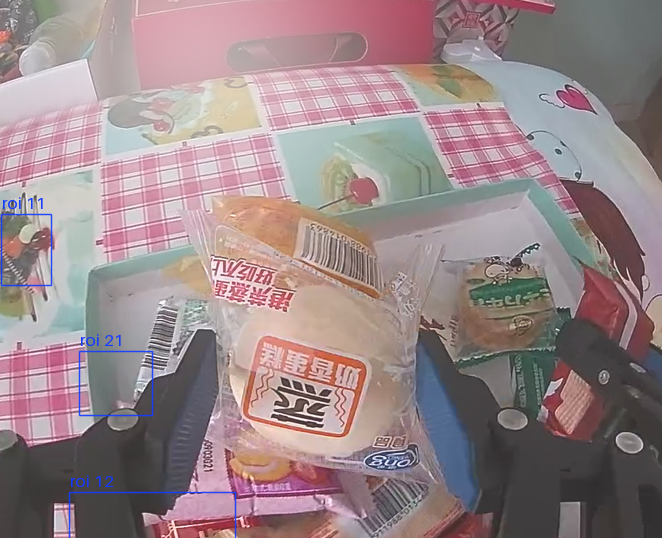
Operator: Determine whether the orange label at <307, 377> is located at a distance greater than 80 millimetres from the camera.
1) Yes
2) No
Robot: 1) Yes
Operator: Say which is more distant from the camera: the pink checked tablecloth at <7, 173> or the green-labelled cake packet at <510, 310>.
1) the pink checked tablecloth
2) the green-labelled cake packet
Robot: 1) the pink checked tablecloth
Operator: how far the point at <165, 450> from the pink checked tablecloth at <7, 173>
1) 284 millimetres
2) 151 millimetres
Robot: 1) 284 millimetres
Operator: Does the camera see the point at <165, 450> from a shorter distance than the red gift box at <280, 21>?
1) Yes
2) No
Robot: 1) Yes
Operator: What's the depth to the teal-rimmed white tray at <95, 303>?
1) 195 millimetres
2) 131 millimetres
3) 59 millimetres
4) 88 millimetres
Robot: 1) 195 millimetres
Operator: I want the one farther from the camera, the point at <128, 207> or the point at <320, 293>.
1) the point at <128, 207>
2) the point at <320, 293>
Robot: 1) the point at <128, 207>
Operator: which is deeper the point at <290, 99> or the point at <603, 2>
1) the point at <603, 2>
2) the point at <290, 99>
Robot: 1) the point at <603, 2>
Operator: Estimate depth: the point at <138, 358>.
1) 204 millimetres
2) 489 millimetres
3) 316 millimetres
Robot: 1) 204 millimetres
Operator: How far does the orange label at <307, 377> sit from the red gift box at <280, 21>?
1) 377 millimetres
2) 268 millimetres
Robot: 1) 377 millimetres
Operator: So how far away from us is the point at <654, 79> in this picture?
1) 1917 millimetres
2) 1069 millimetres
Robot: 2) 1069 millimetres
